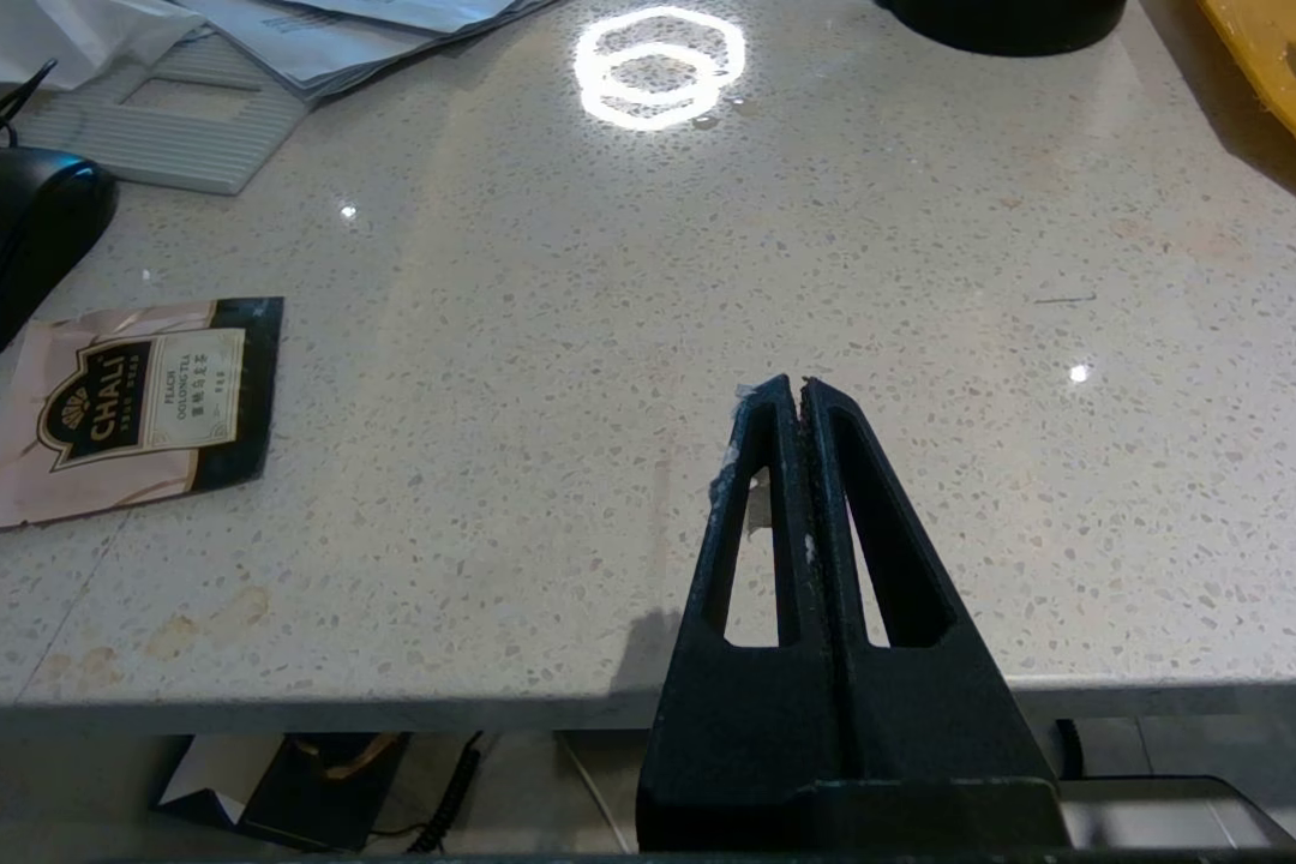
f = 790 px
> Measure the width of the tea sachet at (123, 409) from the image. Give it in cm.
~9.4 cm.
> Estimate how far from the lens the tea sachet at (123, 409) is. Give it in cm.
~28.5 cm.
